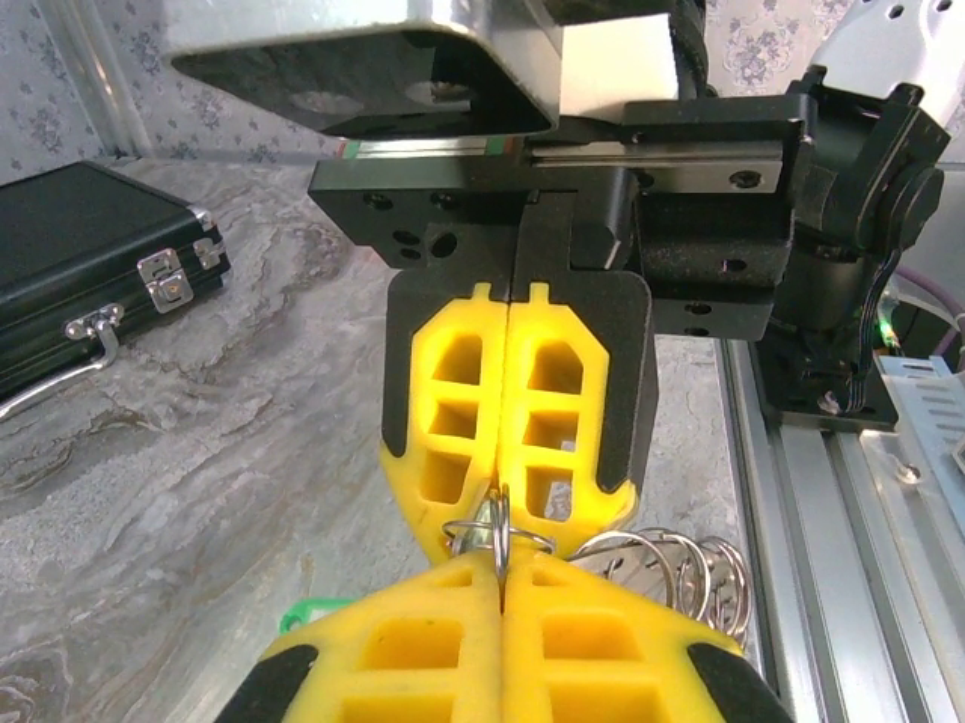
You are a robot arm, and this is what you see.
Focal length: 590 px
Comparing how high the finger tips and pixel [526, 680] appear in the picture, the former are higher.
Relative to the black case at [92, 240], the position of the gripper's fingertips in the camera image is lower.
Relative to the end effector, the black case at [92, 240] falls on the left.
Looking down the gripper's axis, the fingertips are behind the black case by 31.3 centimeters.
